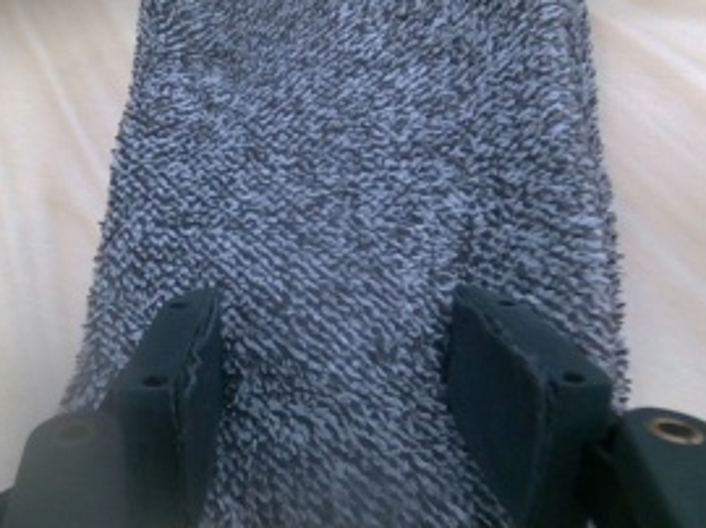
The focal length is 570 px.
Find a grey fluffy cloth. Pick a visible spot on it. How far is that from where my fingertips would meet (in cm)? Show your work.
Where the fingertips would meet: pixel (331, 332), depth ≈ 11.2 cm
Grey fluffy cloth: pixel (359, 168), depth ≈ 12.3 cm
Forward = object depth − fingertip depth = 12.3 − 11.2 = 1.1 cm
Right of the fingertips ≈ 0.7 cm
Down from the fingertips ≈ -3.5 cm
Total distance = √(forward² + right² + down²) = √(1.1² + 0.7² + (-3.5)²) = 3.7 cm
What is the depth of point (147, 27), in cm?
16.3
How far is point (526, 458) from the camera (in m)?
0.072
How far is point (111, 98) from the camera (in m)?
0.165
